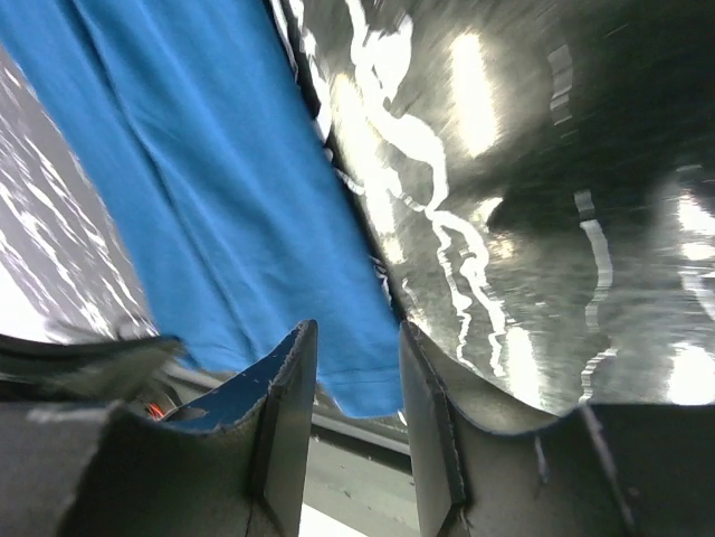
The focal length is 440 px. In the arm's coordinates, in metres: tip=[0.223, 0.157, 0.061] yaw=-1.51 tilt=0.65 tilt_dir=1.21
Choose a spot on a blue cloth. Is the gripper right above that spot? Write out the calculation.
Blue cloth: pixel (172, 95)
Going straight down, the gripper lands at: (427, 260)
Offset right in the picture ≈ -0.138 m
Offset up in the picture ≈ 0.050 m
Picture right, in the arm's axes = (cos(yaw), sin(yaw)) = (cos(-1.51), sin(-1.51)) = (0.061, -0.998)
Picture up, in the arm's axes = (-sin(yaw), cos(yaw)) = (0.998, 0.061)
Move = offset right · picture right + offset up · picture up = -0.138 · (0.061, -0.998) + 0.050 · (0.998, 0.061) = (0.041, 0.141) m
Target = tip + move = (0.223, 0.157) + (0.041, 0.141) = (0.264, 0.298) m
Length of the move = √(0.041² + 0.141²) = 0.147 m
Lined up (within 0.02 m)? 0.147 ≥ 0.02, so no
